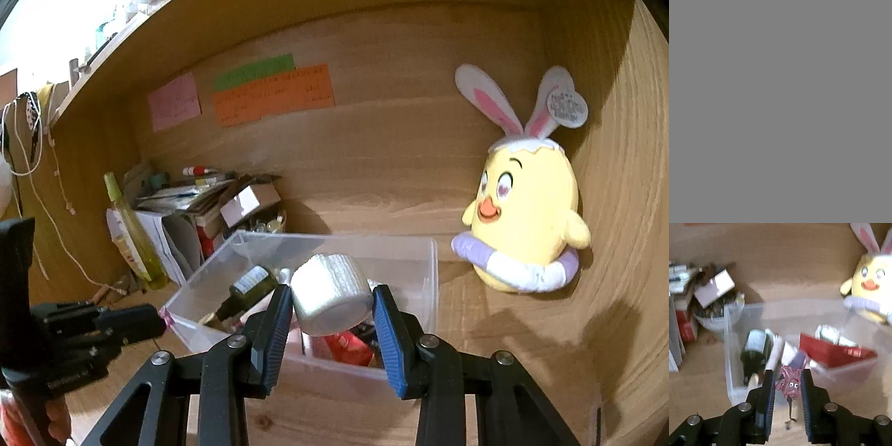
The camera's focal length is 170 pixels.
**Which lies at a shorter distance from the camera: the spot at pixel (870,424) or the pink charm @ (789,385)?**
spot at pixel (870,424)

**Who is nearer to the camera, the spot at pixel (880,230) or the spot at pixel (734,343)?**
spot at pixel (734,343)

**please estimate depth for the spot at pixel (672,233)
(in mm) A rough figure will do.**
242

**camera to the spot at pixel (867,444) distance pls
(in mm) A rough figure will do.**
61

